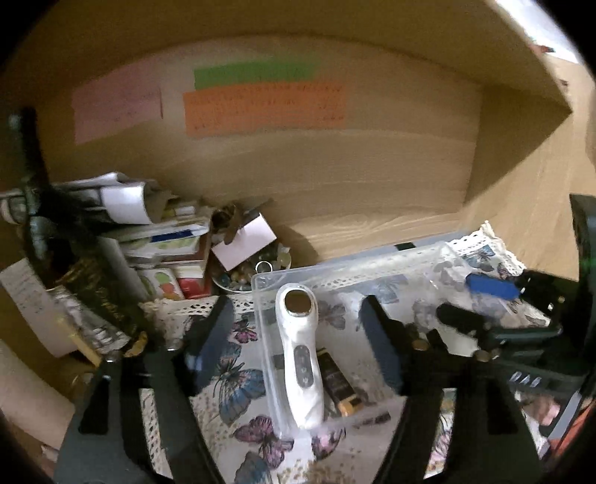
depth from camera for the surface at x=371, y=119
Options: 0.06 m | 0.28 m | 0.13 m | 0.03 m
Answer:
0.28 m
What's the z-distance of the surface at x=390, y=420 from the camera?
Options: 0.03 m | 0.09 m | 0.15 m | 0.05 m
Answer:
0.15 m
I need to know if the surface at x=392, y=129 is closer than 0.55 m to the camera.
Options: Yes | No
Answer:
Yes
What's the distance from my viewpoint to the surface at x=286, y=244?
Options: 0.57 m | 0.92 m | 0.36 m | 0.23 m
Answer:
0.36 m
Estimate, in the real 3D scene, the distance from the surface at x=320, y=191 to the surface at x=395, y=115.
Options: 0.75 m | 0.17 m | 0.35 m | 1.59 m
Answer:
0.17 m
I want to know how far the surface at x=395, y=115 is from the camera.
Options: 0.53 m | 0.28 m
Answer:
0.28 m
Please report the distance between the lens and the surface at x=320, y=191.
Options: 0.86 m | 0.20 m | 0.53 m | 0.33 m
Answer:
0.33 m
